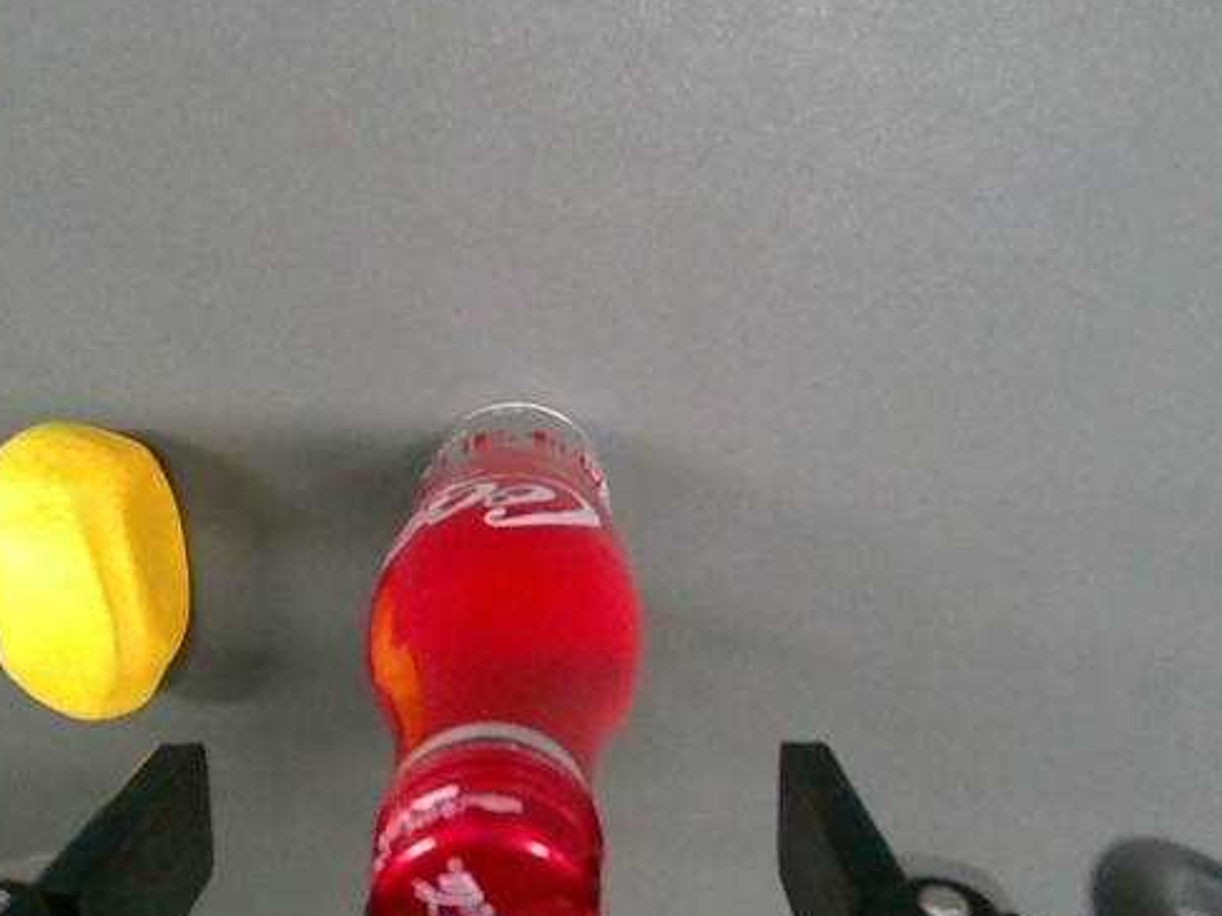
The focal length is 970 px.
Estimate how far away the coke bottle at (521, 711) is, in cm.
14.5
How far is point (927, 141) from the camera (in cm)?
26.5
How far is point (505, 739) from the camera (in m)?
0.116
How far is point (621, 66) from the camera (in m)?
0.259
